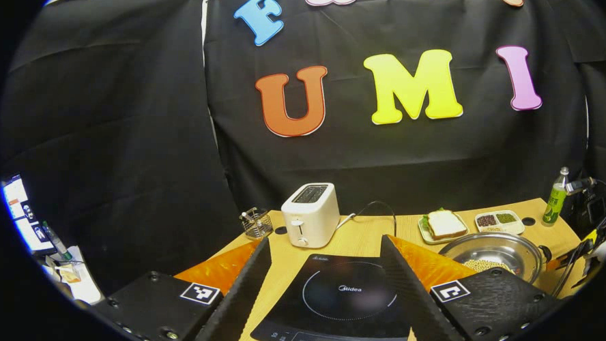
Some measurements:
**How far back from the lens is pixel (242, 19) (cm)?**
It's 79.0cm away.

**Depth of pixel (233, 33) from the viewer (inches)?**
It's 32.3in away.

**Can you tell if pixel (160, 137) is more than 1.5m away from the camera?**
no

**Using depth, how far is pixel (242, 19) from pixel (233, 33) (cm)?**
roughly 9.7cm

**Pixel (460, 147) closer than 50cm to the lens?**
no

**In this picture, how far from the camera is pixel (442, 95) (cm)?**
Looks like 62.3cm.

